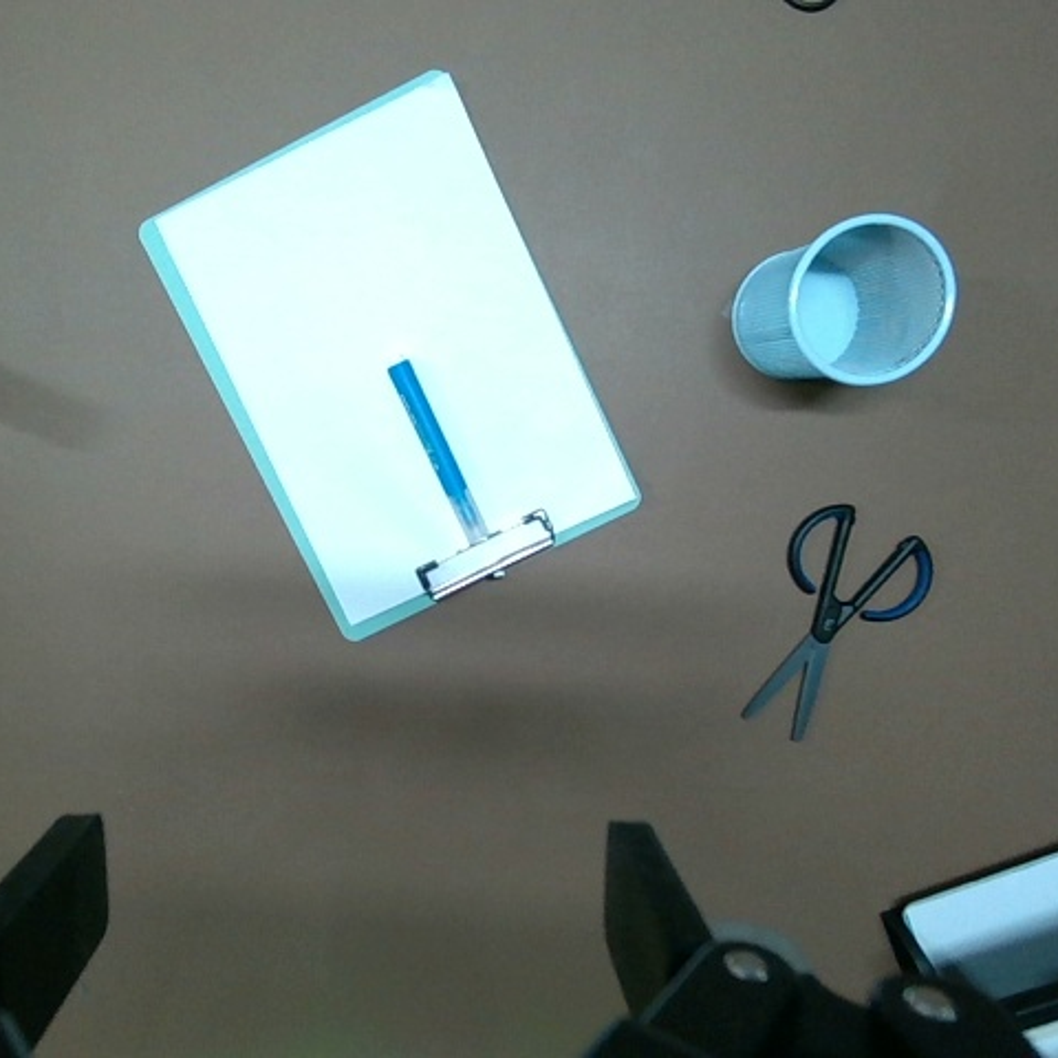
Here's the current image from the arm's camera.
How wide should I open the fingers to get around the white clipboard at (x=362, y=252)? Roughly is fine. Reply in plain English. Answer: The white clipboard at (x=362, y=252) is approximately 219 millimetres in width.
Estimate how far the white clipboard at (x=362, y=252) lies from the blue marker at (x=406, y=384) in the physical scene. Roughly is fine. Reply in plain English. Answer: The Euclidean distance from the blue marker at (x=406, y=384) to the white clipboard at (x=362, y=252) measures 90 millimetres.
